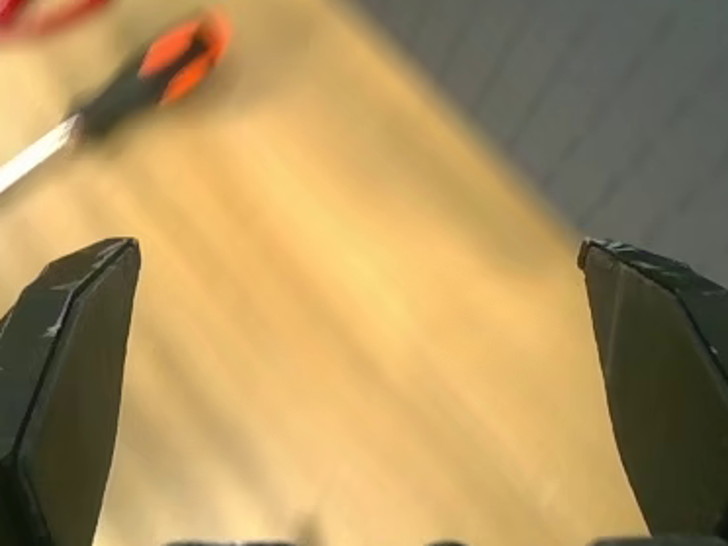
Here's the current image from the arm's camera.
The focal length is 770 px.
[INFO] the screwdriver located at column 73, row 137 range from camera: 13.0 inches
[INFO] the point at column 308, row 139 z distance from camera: 14.2 inches
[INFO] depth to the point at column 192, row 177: 13.3 inches
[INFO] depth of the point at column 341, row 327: 12.5 inches
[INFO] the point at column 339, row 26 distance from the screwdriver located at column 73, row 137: 6.0 inches
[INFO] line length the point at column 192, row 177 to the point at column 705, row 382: 10.9 inches
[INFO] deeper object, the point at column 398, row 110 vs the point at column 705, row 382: the point at column 398, row 110
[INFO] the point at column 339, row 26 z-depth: 15.7 inches
